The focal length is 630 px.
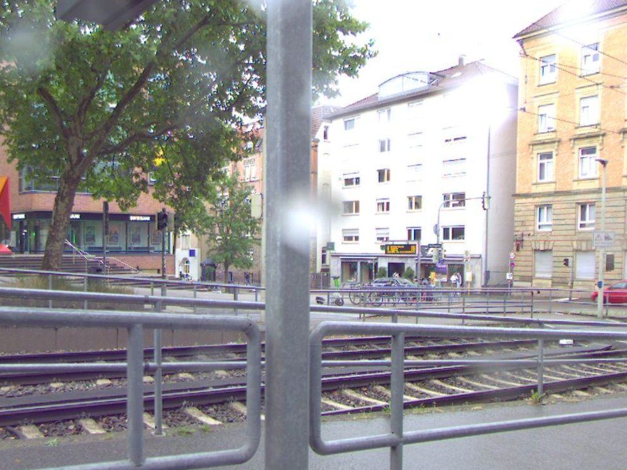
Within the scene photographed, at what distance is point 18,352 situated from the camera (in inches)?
350

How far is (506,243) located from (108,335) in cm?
5236

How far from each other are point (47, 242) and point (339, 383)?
12058mm

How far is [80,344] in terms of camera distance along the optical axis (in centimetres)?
1070

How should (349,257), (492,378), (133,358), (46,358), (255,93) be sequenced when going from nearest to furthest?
(255,93), (46,358), (133,358), (492,378), (349,257)

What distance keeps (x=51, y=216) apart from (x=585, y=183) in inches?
1655

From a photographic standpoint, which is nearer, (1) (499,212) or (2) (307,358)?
(2) (307,358)

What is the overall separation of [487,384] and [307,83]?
25.0ft

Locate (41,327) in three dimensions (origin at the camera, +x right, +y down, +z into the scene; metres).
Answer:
(-4.71, 1.52, 10.21)

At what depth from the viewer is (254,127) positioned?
211 cm

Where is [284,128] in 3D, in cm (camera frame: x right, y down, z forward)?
(-10, -34, 213)

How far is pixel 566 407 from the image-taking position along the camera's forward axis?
7.00 metres

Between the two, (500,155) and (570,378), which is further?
(500,155)

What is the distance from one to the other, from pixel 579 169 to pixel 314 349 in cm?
4470

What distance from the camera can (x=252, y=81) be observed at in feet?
6.92

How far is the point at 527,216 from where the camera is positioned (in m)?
53.1

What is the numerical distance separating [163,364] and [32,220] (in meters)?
37.1

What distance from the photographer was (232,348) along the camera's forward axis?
11709 mm

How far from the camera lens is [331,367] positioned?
33.8ft

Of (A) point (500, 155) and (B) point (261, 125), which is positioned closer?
(B) point (261, 125)

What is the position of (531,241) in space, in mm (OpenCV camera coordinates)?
(16487, 583, 52692)

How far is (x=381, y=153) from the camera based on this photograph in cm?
6374

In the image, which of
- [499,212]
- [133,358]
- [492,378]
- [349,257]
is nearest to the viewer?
[133,358]
